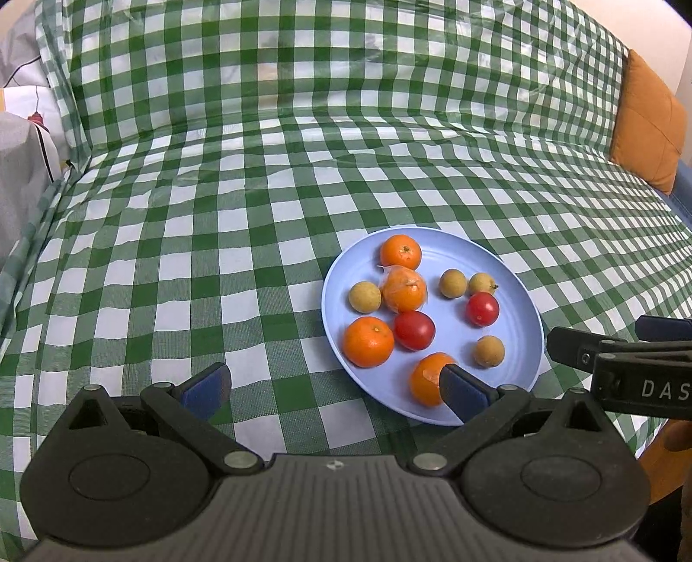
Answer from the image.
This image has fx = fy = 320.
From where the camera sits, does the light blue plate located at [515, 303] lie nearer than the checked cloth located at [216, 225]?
yes

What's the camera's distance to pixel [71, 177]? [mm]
I'd estimate 355 mm.

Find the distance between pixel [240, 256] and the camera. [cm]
31.1 cm, roughly.

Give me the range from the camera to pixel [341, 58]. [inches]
It's about 17.9 in away.

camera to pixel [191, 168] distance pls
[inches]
The depth is 15.4 in.

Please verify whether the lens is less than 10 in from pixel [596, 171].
no

